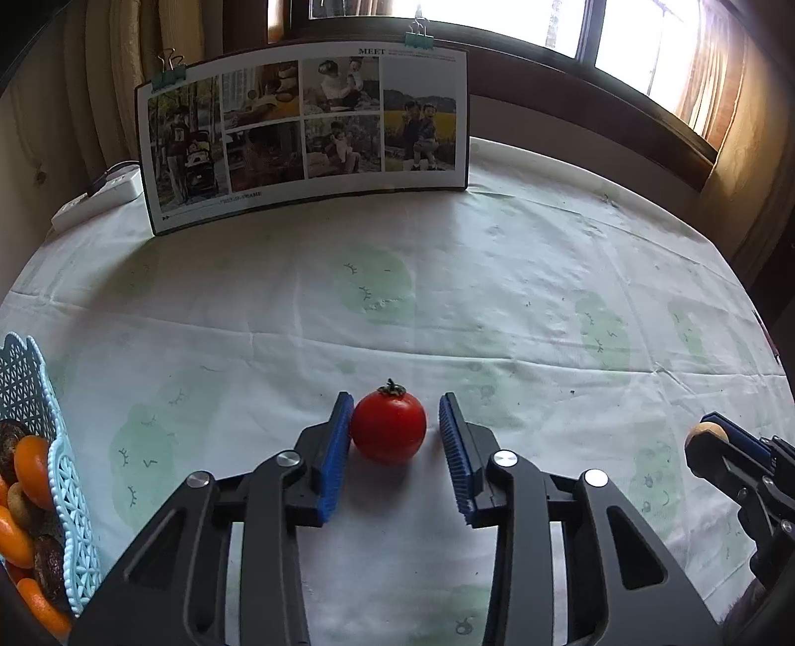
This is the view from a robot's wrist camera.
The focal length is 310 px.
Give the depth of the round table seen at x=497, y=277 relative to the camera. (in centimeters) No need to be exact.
~19 cm
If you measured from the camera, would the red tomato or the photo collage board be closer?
the red tomato
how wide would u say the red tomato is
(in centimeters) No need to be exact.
~3 cm
